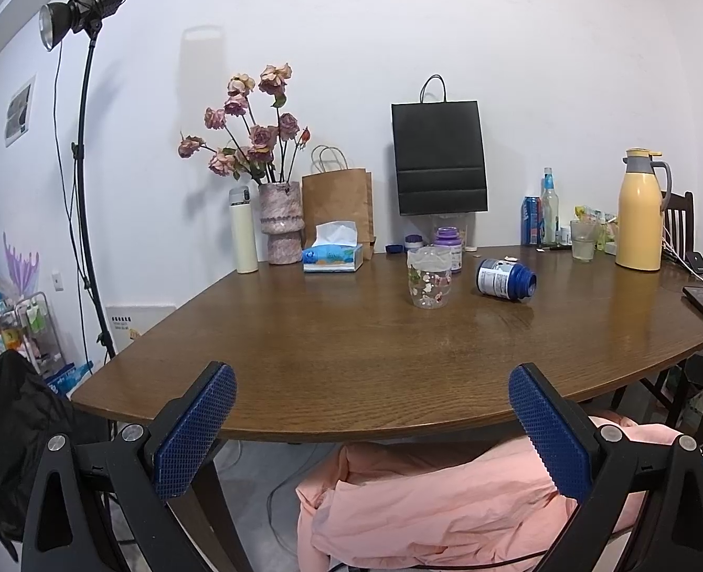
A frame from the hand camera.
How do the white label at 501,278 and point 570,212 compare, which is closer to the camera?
white label at 501,278

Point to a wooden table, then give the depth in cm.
374,356, 37.4 centimeters

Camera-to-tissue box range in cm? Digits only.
77.3

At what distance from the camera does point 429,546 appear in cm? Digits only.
19.5

